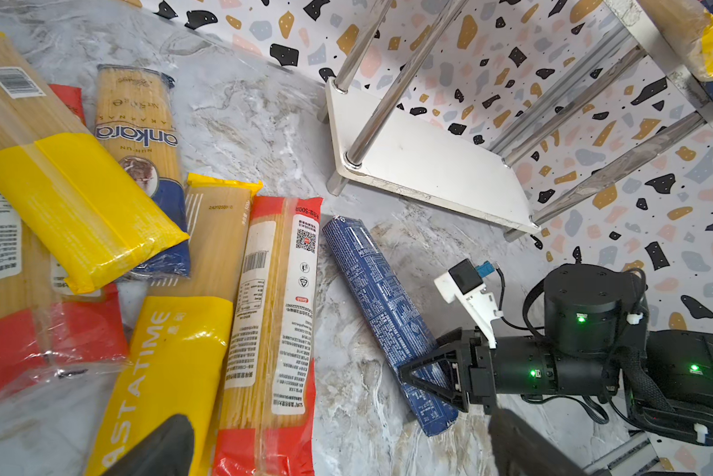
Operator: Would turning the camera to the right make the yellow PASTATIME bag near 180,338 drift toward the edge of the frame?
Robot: yes
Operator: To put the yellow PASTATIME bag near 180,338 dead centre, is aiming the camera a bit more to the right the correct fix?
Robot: no
